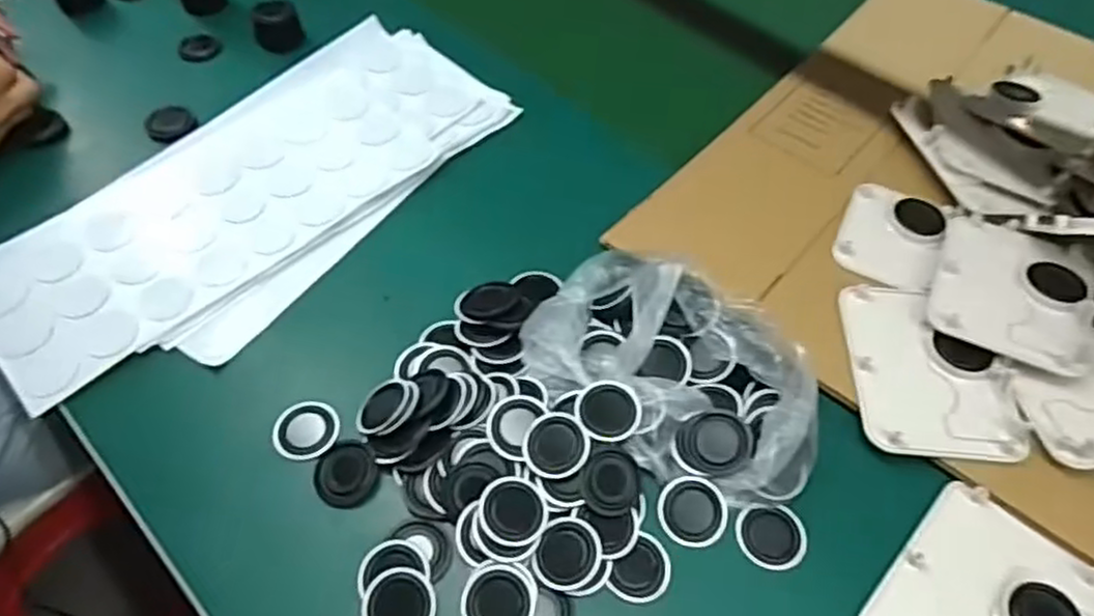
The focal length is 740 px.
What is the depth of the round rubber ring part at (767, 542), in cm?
42.7
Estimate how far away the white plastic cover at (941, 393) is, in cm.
47.9
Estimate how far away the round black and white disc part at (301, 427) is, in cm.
45.9
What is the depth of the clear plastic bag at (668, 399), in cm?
45.9
